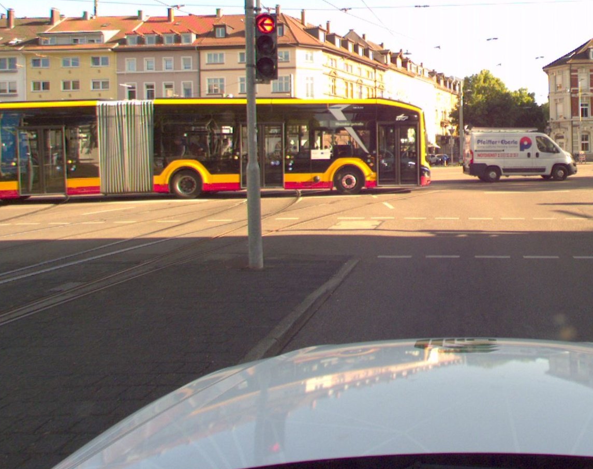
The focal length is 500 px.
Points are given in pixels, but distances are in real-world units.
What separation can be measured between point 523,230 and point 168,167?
40.8 feet

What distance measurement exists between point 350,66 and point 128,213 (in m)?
55.9

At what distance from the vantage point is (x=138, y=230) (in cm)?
1115

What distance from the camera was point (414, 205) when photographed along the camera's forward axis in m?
13.0

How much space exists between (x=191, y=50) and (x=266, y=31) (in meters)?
59.8

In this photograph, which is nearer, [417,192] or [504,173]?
[417,192]

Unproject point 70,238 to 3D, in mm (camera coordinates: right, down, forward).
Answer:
(-3735, -40, 10591)

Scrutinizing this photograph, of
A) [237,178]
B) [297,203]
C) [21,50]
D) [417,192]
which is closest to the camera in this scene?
[297,203]

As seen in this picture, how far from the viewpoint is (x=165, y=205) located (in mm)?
16152

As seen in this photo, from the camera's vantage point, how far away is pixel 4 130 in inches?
734

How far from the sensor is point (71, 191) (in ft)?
61.0

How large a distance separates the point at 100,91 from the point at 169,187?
53021 millimetres

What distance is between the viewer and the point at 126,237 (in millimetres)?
10355

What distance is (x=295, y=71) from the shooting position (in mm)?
58509

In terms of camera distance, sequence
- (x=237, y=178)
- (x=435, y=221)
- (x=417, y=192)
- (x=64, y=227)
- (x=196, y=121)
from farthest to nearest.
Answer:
1. (x=237, y=178)
2. (x=196, y=121)
3. (x=417, y=192)
4. (x=64, y=227)
5. (x=435, y=221)

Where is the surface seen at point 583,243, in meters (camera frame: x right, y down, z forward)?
(4.42, 0.25, 7.09)

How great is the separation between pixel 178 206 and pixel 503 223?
9730 millimetres

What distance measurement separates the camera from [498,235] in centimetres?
815

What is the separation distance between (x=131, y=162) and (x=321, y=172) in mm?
5943

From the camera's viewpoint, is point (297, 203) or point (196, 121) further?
point (196, 121)

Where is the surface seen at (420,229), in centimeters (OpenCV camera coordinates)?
(229, -5, 910)

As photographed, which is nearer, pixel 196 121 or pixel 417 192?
pixel 417 192

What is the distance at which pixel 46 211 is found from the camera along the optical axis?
1618cm
